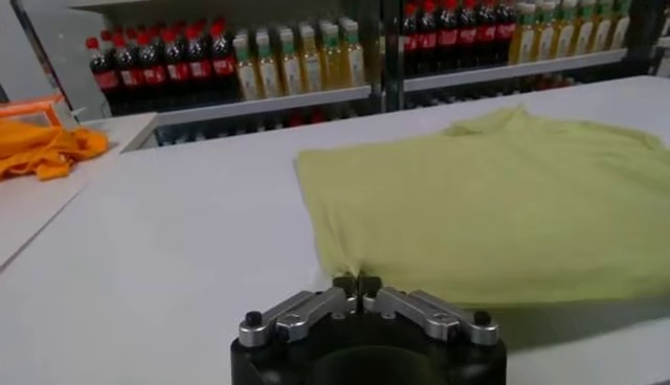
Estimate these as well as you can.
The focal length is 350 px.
- depth of the point at [153, 166]: 59 cm
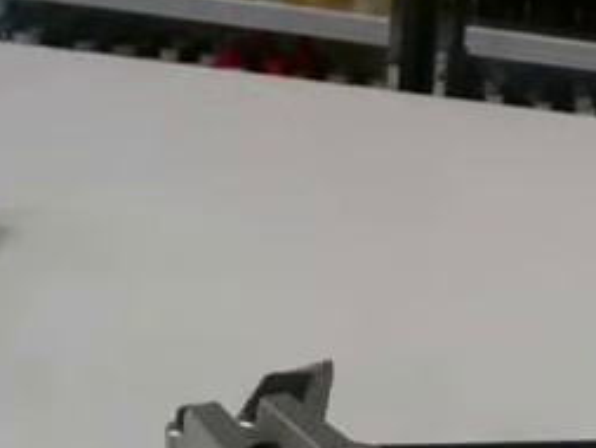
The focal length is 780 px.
- depth of the point at [220, 328]: 37 cm
